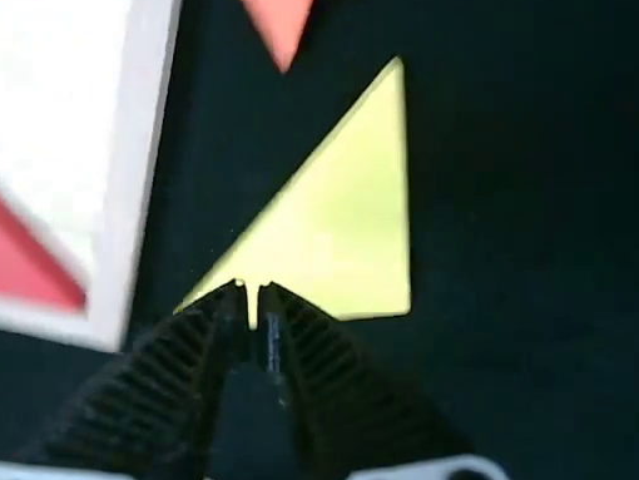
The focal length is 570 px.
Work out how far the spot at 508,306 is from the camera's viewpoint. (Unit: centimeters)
16 centimeters.
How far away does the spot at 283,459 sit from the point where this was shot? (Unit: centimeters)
19 centimeters.
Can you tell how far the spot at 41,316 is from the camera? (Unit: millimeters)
158 millimeters.
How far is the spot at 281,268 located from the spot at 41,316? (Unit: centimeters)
7 centimeters.
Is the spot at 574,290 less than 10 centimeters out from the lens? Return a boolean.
False
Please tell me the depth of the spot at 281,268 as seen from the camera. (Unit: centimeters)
16 centimeters.
